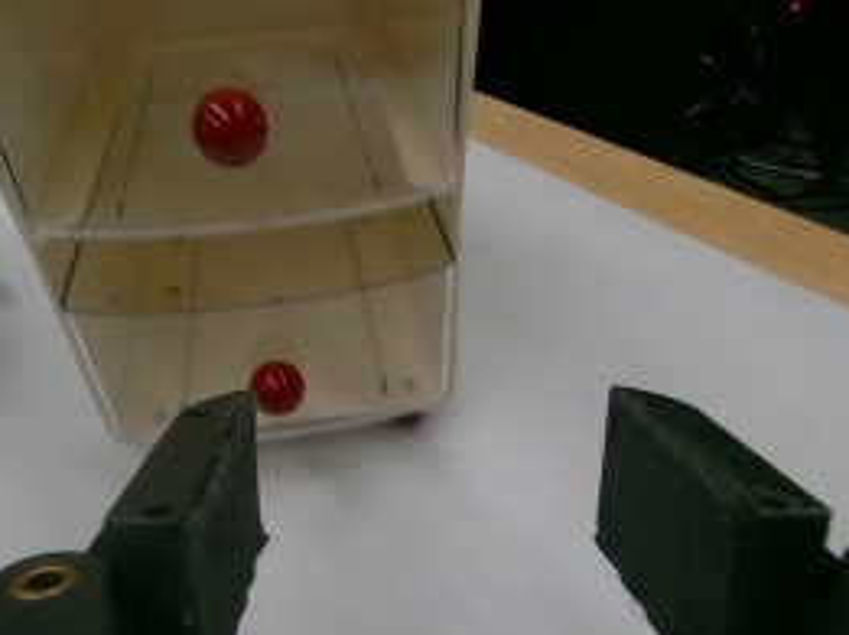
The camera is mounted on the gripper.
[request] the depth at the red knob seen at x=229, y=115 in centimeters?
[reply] 15.8cm
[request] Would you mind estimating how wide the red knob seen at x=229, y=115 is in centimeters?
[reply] 1.6cm
